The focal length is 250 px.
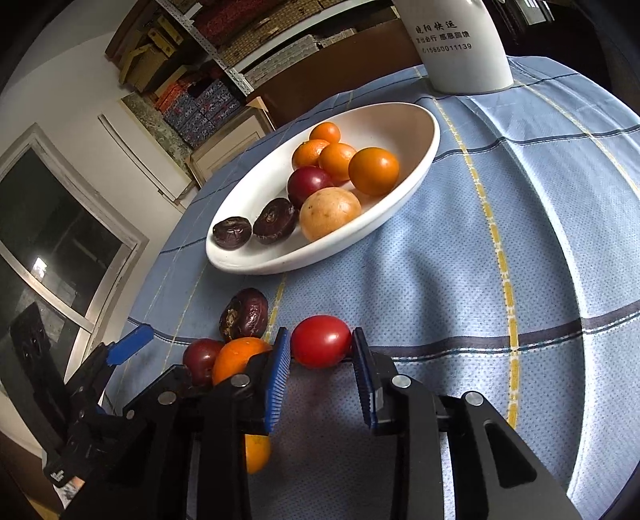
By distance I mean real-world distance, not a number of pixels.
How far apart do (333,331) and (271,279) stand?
0.335ft

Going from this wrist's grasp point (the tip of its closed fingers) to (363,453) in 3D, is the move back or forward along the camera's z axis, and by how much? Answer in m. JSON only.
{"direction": "back", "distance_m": 0.036}

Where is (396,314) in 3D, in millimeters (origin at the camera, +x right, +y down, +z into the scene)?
(40, 23, 129)

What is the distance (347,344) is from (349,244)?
62 mm

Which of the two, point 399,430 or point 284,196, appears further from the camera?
point 284,196

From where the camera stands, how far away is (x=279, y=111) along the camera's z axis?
102.2cm

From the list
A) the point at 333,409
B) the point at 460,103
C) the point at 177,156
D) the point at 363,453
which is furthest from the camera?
the point at 177,156

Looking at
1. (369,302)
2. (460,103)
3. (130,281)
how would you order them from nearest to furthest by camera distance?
(369,302), (460,103), (130,281)

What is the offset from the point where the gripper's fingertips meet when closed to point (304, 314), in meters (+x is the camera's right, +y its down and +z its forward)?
(-0.013, -0.008, 0.036)

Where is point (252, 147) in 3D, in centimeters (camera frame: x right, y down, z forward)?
(-18.7, -33.6, 58.2)

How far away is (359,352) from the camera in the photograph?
98 mm

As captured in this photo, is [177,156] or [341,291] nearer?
[341,291]

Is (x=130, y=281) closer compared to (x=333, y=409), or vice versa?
(x=333, y=409)

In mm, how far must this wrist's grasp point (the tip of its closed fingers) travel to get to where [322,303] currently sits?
37

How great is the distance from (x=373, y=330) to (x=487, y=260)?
0.077 metres

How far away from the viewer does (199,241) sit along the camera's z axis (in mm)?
379

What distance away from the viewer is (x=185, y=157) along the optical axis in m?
1.317

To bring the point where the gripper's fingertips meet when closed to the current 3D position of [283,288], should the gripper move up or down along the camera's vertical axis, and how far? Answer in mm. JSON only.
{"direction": "up", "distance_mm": 24}

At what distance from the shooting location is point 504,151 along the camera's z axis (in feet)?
0.469

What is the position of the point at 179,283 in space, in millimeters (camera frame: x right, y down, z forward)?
(-216, 16, 328)

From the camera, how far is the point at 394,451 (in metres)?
0.087

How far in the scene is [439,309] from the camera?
0.117 m

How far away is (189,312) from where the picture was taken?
260mm

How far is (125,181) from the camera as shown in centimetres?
98.9

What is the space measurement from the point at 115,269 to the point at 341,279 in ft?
4.746

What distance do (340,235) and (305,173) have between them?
86mm

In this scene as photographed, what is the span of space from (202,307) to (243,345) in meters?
0.147
